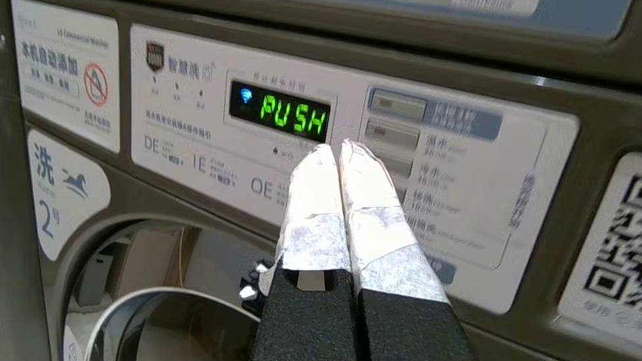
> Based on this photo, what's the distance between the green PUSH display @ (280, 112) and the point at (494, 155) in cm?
12.4 cm
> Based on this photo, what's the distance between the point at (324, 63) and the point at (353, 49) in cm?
1.8 cm
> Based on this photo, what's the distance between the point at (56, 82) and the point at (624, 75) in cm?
42.4 cm
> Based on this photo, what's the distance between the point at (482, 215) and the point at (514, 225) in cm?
1.6 cm
